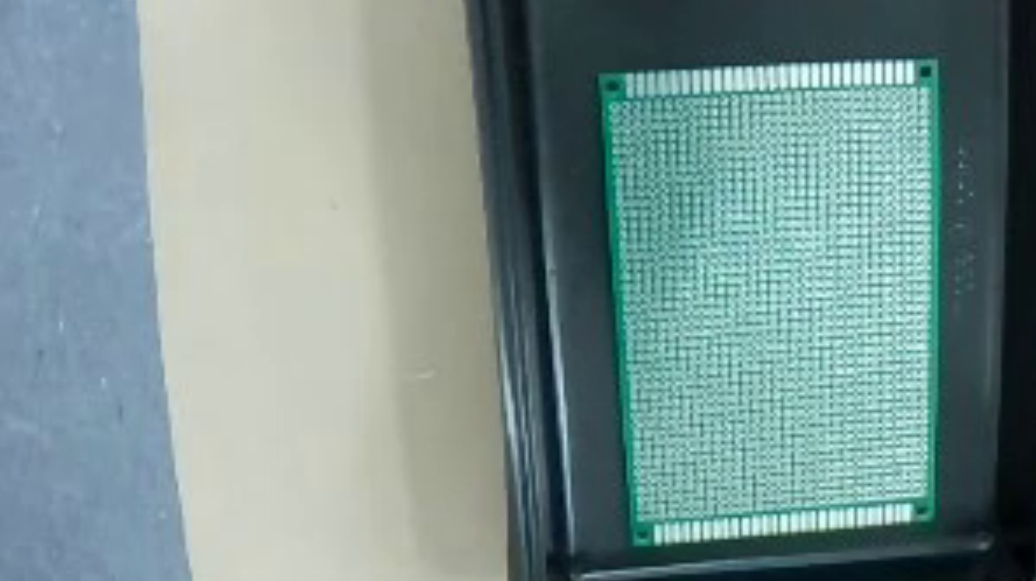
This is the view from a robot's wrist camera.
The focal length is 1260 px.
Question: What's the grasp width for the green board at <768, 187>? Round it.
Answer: Just about 8 centimeters.

